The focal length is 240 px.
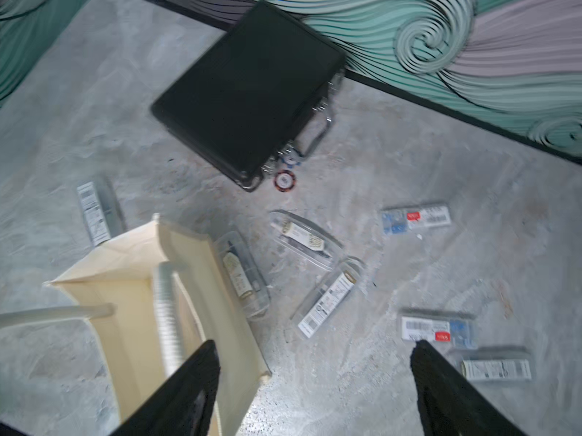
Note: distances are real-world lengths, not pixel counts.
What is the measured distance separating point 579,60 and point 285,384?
66.2 cm

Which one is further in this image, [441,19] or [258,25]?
[258,25]

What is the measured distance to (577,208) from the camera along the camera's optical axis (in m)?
0.45

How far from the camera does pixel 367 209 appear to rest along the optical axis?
442mm

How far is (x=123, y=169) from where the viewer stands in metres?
0.46

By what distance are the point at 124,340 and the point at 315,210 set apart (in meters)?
0.31

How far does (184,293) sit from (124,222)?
0.838ft

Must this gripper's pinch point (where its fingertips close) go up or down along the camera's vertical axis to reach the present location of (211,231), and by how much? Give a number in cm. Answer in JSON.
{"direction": "up", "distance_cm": 2.8}

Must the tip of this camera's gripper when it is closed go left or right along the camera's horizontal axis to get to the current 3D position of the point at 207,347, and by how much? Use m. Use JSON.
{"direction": "left", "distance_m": 0.037}

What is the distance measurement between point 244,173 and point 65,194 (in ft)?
1.06

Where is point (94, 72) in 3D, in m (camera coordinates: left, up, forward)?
(0.391, 0.272, 0.517)

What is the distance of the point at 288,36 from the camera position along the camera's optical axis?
455 mm

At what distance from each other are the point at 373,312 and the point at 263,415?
0.22 m

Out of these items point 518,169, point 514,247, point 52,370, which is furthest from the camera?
point 518,169

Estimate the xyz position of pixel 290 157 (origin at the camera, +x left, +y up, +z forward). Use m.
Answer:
(-0.001, 0.106, 0.461)

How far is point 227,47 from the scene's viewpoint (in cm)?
44.9

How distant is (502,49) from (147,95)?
2.135 feet

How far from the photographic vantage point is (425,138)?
1.574ft

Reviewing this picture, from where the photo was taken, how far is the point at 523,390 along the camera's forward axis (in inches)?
14.57

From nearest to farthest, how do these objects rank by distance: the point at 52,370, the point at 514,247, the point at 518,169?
the point at 52,370, the point at 514,247, the point at 518,169

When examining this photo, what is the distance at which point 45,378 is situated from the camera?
383mm

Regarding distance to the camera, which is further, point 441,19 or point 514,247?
point 514,247

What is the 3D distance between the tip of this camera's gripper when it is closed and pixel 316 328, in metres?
0.30

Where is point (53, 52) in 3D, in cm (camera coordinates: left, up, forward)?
(48.0, 31.3, 53.2)

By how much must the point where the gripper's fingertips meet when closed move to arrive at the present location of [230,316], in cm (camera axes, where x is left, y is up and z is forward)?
(8.7, -7.2, 23.7)

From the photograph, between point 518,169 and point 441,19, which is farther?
point 518,169

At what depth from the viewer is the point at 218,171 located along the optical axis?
44.6 cm
